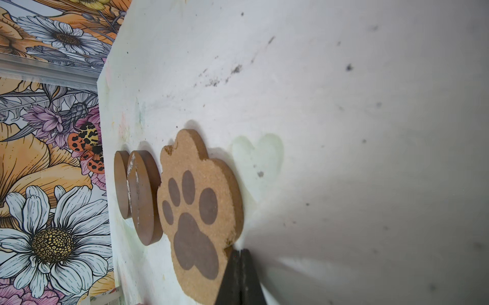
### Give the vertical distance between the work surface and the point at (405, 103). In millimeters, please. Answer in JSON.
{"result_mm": 0}

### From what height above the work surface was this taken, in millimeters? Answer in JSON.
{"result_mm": 65}

